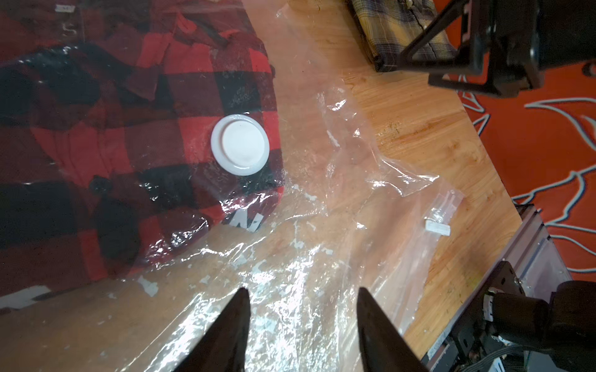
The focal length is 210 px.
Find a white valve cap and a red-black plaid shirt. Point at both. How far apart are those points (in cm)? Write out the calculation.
White valve cap: at (239, 136), depth ≈ 17.8 cm
Red-black plaid shirt: at (123, 76), depth ≈ 15.3 cm
Gap in the image plane ≈ 8.6 cm
Depth gap = 17.8 − 15.3 = 2.5 cm
Straight-line distance = √(gap in the image plane² + depth gap²) = √(8.6² + 2.5²) = 9.0 cm
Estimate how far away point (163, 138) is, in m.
0.15
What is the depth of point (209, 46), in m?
0.18
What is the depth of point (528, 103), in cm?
44.9
